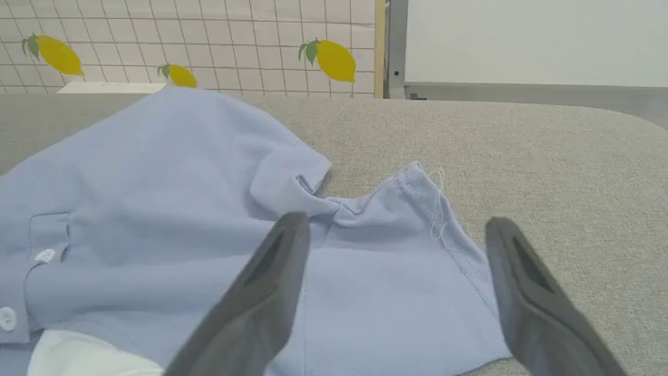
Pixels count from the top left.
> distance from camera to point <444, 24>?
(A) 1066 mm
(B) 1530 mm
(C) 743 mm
A
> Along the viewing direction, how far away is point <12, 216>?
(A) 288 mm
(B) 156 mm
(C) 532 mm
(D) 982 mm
A
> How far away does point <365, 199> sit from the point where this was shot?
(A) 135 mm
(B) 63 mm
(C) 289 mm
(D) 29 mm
C
